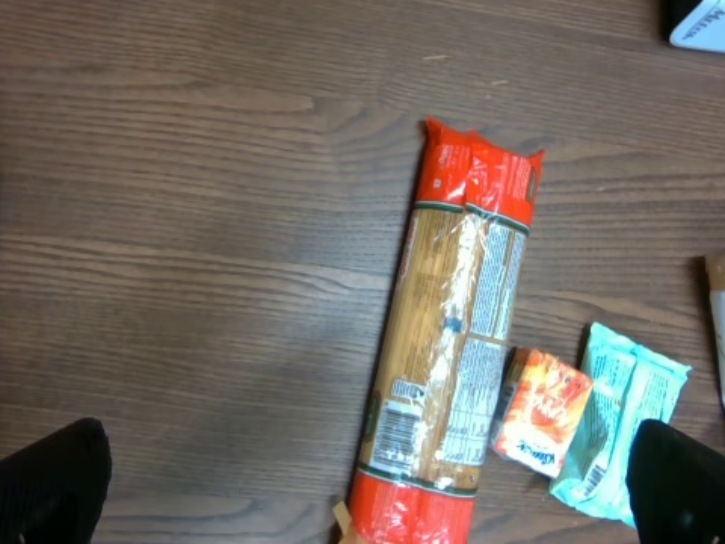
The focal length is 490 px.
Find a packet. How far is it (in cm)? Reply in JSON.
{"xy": [639, 378], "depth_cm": 34.8}
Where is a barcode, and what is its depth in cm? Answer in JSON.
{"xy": [394, 445], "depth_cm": 31.6}
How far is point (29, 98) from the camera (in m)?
0.33
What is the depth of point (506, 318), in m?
0.34
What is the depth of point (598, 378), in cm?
35.0
